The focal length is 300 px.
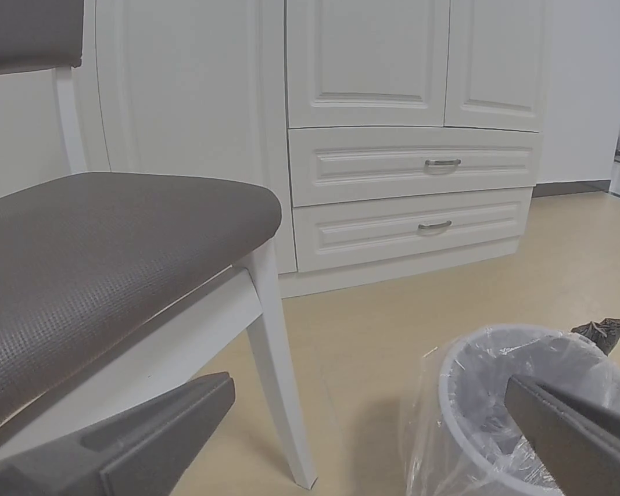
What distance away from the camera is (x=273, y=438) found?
0.476 meters

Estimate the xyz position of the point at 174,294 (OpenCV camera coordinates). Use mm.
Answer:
(-64, 22, 139)

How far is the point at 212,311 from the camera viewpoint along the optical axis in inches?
7.62

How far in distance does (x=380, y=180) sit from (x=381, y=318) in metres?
0.347

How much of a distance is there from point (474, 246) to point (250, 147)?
74.5 centimetres

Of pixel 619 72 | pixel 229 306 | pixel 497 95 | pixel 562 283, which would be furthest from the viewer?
pixel 619 72

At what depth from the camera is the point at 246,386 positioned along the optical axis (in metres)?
0.585

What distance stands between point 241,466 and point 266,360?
12.31 inches

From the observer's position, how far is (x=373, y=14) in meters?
0.547

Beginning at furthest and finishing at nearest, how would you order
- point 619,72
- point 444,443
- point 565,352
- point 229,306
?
point 619,72
point 565,352
point 444,443
point 229,306

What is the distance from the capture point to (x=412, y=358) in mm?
606

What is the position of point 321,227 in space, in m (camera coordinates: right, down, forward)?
(0.029, -0.051, 0.758)

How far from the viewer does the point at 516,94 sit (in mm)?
673

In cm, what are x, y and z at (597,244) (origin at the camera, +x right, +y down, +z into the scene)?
(122.0, 0.3, 92.8)

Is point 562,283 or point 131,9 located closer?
point 131,9

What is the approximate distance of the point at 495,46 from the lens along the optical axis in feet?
1.990

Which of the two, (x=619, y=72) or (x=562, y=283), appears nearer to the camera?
(x=562, y=283)

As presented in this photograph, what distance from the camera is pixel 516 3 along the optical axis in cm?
55.3

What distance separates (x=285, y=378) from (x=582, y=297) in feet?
3.008

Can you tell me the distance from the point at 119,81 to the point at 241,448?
730 millimetres

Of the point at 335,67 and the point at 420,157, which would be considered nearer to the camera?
the point at 335,67

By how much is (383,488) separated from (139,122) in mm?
802

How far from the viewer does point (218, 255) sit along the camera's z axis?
0.159m
